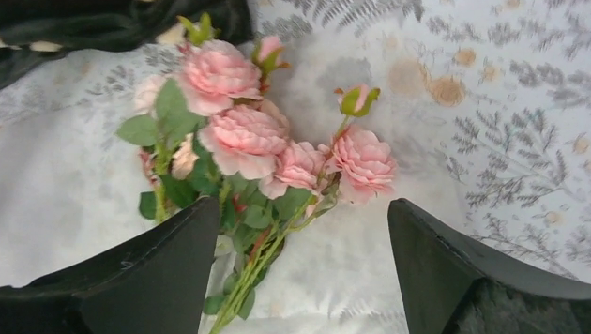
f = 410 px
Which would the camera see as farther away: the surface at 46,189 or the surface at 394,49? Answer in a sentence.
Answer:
Seen from the camera, of the surface at 46,189 and the surface at 394,49 the further one is the surface at 46,189.
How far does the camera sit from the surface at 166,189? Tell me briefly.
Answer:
The depth at the surface at 166,189 is 39.1 centimetres.
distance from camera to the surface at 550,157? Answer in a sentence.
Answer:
The range from the camera to the surface at 550,157 is 34.4 centimetres.
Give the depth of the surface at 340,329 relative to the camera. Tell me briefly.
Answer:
The depth at the surface at 340,329 is 36.3 centimetres.
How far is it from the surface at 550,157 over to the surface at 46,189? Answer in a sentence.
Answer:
The straight-line distance between the surface at 550,157 and the surface at 46,189 is 53.3 centimetres.
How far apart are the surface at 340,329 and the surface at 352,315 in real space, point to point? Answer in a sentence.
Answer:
The surface at 352,315 lies at a distance from the surface at 340,329 of about 1.6 centimetres.
